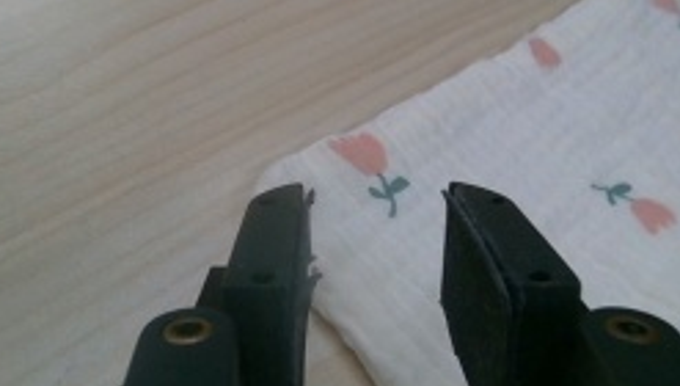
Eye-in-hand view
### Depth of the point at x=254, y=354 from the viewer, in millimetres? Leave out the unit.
75

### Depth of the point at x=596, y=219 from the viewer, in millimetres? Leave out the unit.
195

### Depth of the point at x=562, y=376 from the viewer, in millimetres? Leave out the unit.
76

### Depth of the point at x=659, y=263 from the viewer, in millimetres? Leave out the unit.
192

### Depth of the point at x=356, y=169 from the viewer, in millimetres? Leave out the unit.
174

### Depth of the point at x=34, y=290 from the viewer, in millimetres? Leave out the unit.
129

